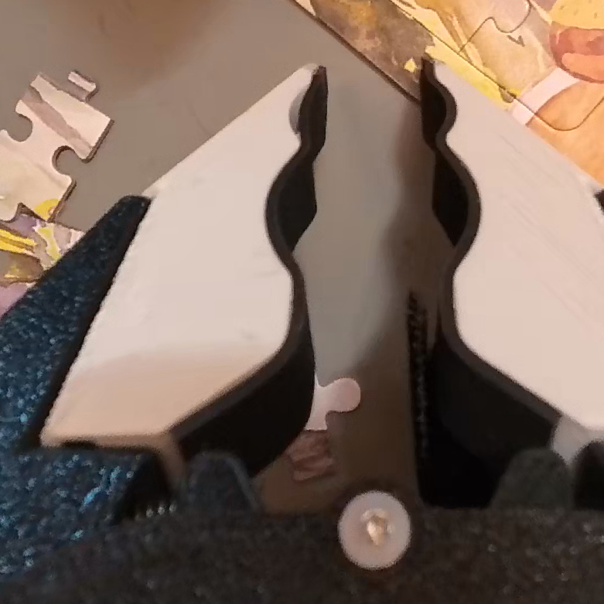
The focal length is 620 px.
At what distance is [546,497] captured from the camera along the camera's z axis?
0.061m

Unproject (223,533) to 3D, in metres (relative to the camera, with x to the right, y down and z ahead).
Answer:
(-0.006, 0.018, 0.059)

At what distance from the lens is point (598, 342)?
0.234ft

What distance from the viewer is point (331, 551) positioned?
0.058m

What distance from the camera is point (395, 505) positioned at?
0.059 meters

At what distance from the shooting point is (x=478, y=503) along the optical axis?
15.4 centimetres

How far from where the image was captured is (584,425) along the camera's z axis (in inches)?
2.59

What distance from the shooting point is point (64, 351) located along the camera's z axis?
79 millimetres

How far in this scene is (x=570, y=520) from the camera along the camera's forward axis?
0.056m

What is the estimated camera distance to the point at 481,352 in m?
0.072
